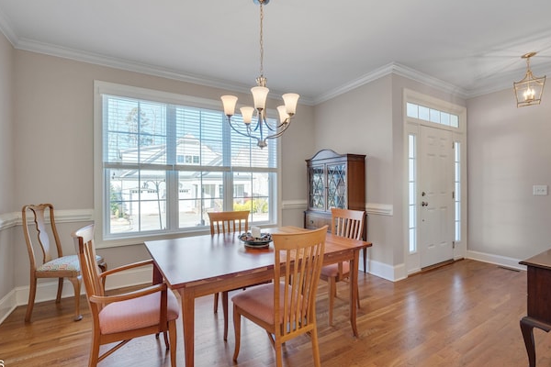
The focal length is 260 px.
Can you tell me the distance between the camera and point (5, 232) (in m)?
2.44

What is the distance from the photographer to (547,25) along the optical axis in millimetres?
2561

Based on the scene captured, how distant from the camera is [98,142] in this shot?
9.79ft

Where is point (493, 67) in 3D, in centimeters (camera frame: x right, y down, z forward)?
(280, -149, 347)

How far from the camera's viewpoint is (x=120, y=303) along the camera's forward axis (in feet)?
5.54

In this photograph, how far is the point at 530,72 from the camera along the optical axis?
3.19m

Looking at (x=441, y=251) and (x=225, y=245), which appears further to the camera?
(x=441, y=251)

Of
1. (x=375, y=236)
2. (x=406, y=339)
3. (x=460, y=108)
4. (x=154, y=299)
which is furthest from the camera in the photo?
(x=460, y=108)

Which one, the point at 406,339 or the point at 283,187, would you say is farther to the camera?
the point at 283,187

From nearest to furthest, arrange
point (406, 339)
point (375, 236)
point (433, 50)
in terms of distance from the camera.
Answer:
point (406, 339) → point (433, 50) → point (375, 236)

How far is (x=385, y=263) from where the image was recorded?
344 centimetres

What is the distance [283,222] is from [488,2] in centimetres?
340

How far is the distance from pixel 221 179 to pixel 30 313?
2421mm

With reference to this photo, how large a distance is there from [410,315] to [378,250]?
1.11m

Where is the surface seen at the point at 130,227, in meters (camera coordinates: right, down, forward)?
(-1.80, 0.54, 3.19)

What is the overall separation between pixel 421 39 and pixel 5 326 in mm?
4796

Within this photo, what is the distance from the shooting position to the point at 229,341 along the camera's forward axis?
6.76ft

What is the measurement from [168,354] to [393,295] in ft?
7.63

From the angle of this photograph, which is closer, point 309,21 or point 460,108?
point 309,21

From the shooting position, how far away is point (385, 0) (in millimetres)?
2183

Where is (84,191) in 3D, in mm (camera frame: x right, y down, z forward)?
(-2191, 90, 2926)

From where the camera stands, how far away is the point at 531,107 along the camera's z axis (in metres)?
3.69

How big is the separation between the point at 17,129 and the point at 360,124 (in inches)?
160
